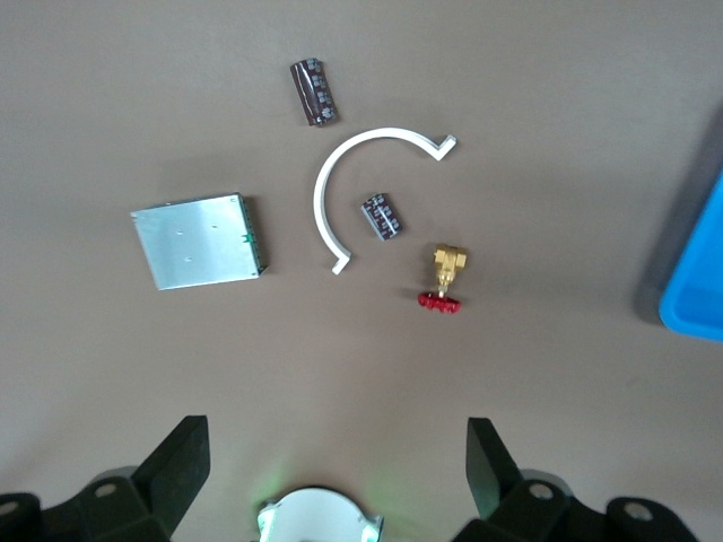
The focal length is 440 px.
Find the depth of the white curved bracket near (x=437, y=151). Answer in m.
0.455 metres

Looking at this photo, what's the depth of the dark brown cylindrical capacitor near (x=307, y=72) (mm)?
435 millimetres

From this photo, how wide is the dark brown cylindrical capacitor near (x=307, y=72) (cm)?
3.1 centimetres

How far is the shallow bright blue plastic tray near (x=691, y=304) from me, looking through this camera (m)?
0.508 metres

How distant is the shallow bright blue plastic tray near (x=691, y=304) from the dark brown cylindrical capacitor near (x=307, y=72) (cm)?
50.5 centimetres

